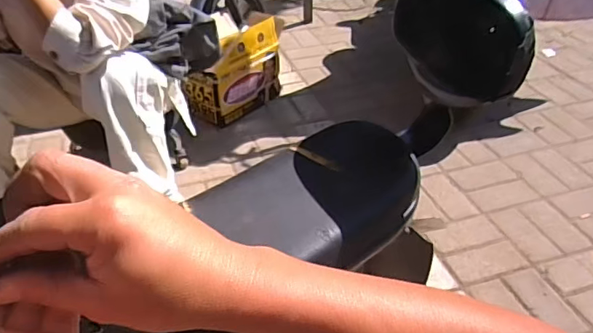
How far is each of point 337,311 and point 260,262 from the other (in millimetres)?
49

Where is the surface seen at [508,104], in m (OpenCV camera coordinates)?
(0.718, -0.207, 1.683)

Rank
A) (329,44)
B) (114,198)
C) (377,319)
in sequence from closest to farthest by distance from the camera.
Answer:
(114,198) < (377,319) < (329,44)

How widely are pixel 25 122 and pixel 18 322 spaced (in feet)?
3.454

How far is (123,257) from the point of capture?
224 millimetres

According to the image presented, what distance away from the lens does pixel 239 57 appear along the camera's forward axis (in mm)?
1552

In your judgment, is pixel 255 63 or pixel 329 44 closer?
pixel 255 63

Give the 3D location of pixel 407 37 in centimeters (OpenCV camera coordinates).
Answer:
(12.4, -14.4, 56.2)

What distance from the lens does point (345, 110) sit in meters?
1.684

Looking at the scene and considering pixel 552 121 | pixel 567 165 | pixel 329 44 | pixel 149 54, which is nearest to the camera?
pixel 149 54

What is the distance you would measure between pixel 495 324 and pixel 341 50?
73.68 inches

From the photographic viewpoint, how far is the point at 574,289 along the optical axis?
1072 mm

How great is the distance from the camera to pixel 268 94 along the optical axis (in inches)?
68.47

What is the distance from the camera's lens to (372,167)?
1.769ft

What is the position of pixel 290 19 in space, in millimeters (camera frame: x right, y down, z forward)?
(-26, -677, 2325)

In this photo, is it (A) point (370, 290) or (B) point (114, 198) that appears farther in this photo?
(A) point (370, 290)

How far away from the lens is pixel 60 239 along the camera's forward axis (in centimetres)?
22.5

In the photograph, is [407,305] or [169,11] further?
[169,11]

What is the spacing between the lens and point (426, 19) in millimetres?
534

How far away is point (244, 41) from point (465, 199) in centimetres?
81.6

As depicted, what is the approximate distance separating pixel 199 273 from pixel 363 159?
0.338 metres

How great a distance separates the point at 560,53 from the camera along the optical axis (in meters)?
1.919

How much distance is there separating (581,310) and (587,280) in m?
0.074
